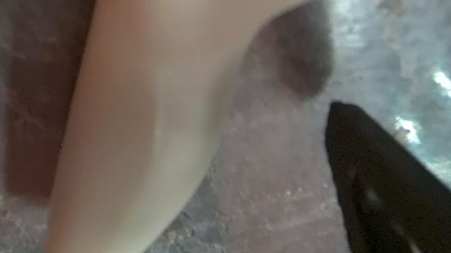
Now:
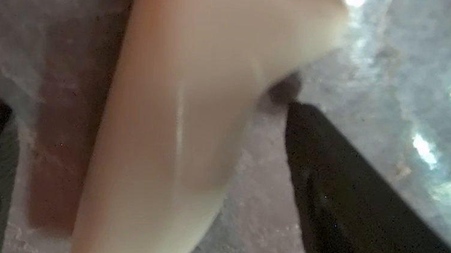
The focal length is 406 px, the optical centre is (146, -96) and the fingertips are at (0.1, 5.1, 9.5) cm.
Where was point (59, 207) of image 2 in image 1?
[41, 173]
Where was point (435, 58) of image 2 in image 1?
[440, 9]
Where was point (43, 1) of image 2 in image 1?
out of view
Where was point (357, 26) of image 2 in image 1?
out of view
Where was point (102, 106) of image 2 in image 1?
[80, 54]
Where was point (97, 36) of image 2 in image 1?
out of view
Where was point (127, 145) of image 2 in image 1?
[107, 96]
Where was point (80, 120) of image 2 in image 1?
[61, 77]
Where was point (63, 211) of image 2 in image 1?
[45, 177]
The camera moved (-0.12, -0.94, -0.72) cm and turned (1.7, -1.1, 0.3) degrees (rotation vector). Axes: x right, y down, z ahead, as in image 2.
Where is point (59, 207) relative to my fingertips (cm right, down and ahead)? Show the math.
Same point in image 1: (41, 173)
Lens distortion: small, but non-square pixels can throw off triangulation
Depth by eye ≈ 12.5 cm
Right of the camera ≈ -2.7 cm
Down from the camera ≈ 8.7 cm
From the fingertips = (right, down, depth) − fingertips = (-2.7, 8.7, 12.5) − (0.1, 5.1, 9.5) = (-2.8, 3.6, 3.0) cm
Between the fingers? no
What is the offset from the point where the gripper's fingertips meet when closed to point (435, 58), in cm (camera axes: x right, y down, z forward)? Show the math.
Same point in image 1: (440, 9)
Lens distortion: small, but non-square pixels can throw off triangulation
Depth by eye ≈ 9.2 cm
Right of the camera ≈ 6.5 cm
Down from the camera ≈ 3.2 cm
From the fingertips = (right, down, depth) − fingertips = (6.5, 3.2, 9.2) − (0.1, 5.1, 9.5) = (6.4, -1.9, -0.3) cm
Between the fingers? no
